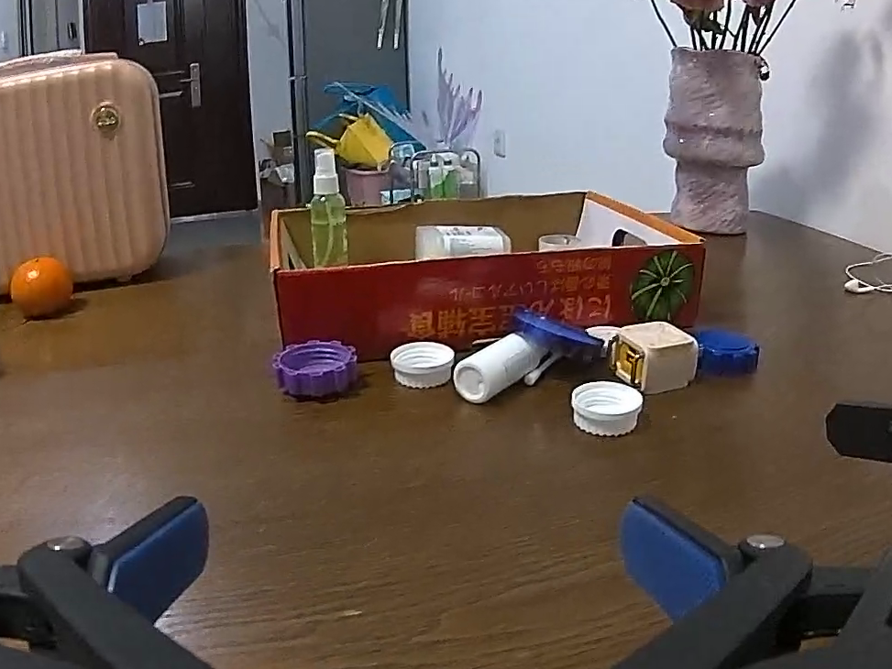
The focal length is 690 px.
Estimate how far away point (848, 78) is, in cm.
76.3
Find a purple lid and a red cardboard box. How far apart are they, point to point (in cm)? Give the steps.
Purple lid: at (316, 370), depth ≈ 42.0 cm
Red cardboard box: at (486, 297), depth ≈ 47.6 cm
Difference across the image ≈ 12.0 cm
Depth difference = 47.6 − 42.0 = 5.6 cm
Straight-line distance = √(difference across the image² + depth difference²) = √(12.0² + 5.6²) = 13.2 cm
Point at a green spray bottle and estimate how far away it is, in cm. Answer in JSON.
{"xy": [327, 224], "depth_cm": 61.7}
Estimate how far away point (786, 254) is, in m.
0.741
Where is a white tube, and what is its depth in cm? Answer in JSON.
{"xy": [500, 367], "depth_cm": 41.4}
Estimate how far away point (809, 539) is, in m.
0.271
